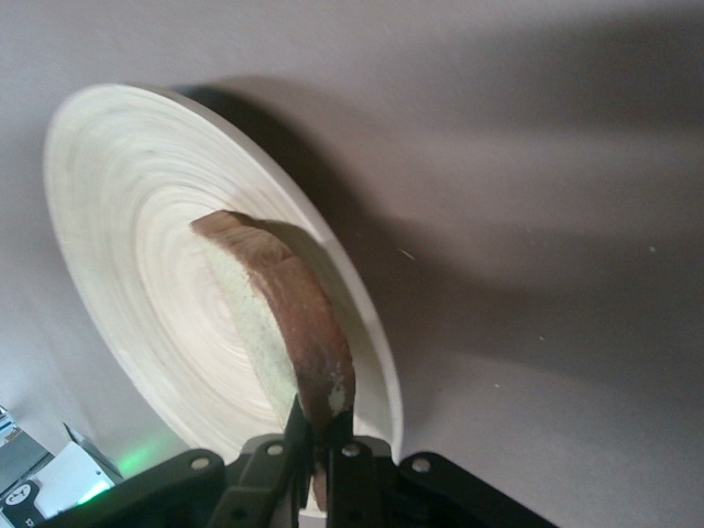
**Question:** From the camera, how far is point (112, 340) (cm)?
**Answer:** About 37.0cm from the camera.

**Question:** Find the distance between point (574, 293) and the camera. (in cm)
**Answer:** Point (574, 293) sits about 17.0cm away.

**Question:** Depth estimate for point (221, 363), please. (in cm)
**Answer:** 33.4cm, roughly.

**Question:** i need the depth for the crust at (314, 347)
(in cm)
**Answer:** It's roughly 13.9cm from the lens.

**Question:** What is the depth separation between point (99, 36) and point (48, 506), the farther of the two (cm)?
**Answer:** Looks like 48.8cm.

